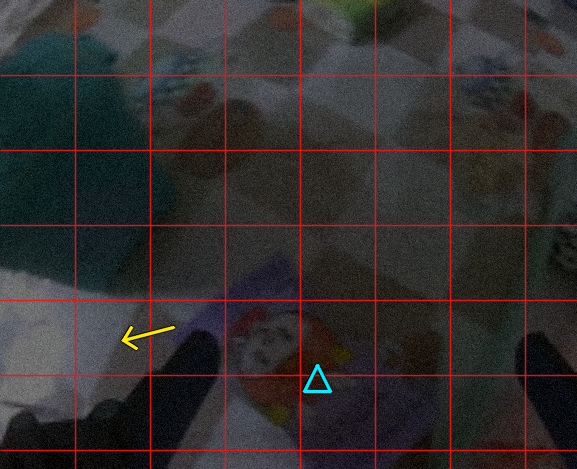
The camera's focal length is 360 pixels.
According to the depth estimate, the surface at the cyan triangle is 13.2 cm from the camera.
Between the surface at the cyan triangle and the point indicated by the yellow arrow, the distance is 9.8 cm.
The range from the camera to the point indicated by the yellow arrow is 16.0 cm.
